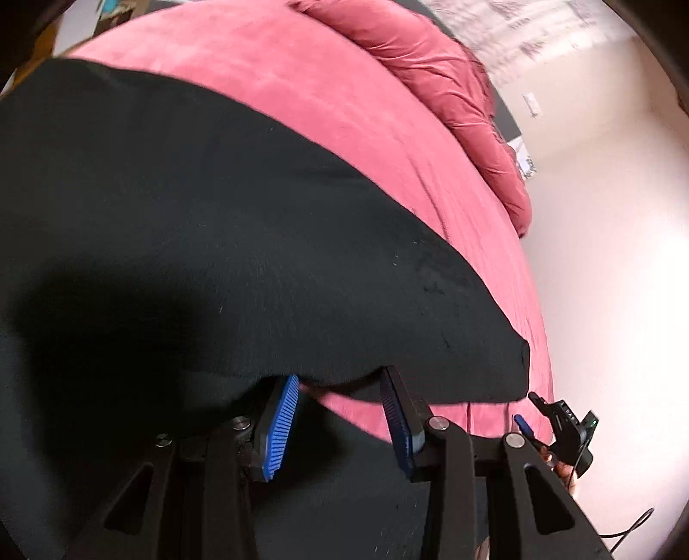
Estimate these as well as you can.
From the lens, the surface at column 417, row 203 is about 30.1 cm away.
The 3D distance between the crumpled red blanket at column 452, row 99 and the surface at column 539, row 265 comes to 149.4 cm.
Of the surface at column 529, row 417 and the crumpled red blanket at column 452, row 99, the one farther from the camera is the crumpled red blanket at column 452, row 99.
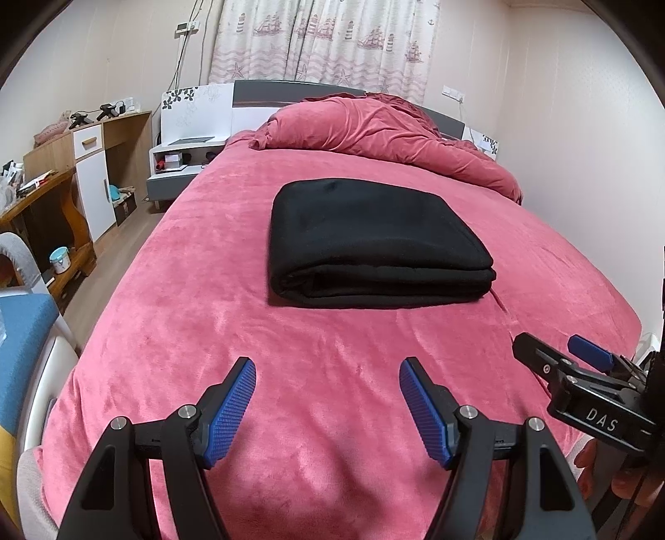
From the lens, the bed at column 175, row 332 is about 23.9 cm away.
The 3D distance between the black pants at column 374, row 239 and the crumpled pink duvet at column 374, row 125 comes to 108.4 cm.
Of the black pants at column 374, row 239 and the crumpled pink duvet at column 374, row 125, the one farther from the camera is the crumpled pink duvet.
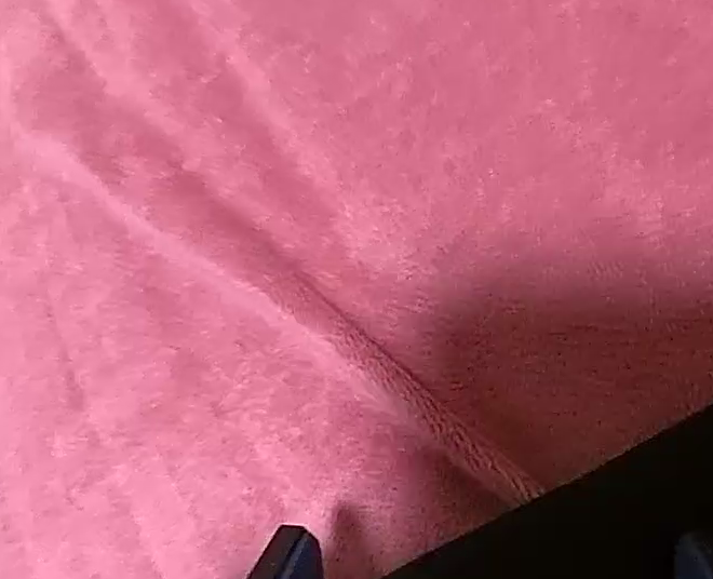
From the lens, the surface at column 188, row 115 is about 20.9 cm away.
The 3D distance between the surface at column 357, row 505 and the surface at column 188, row 115 comes to 13.4 cm.
Of the surface at column 106, row 430 and the surface at column 357, row 505, the one farther from the camera is the surface at column 106, row 430.
